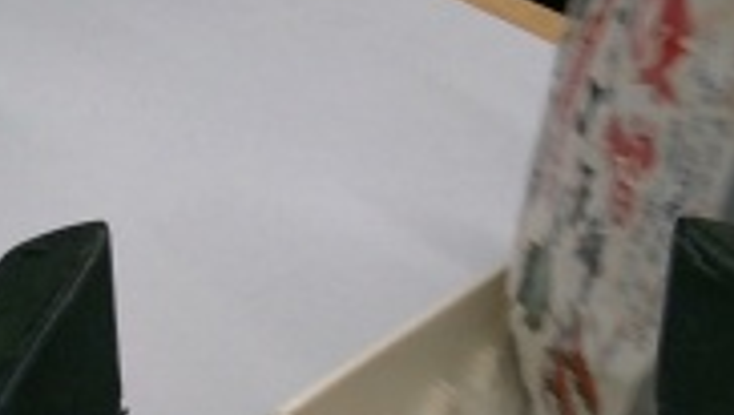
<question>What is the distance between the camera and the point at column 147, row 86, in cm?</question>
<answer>Roughly 45.7 cm</answer>
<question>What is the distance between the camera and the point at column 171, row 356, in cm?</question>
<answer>Roughly 31.7 cm</answer>
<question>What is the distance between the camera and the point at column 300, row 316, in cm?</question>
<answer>Roughly 33.9 cm</answer>
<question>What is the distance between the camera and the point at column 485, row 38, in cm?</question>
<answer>Roughly 53.4 cm</answer>
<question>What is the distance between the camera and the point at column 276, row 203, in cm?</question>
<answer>Roughly 39.2 cm</answer>
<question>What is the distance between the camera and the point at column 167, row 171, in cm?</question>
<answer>Roughly 40.4 cm</answer>
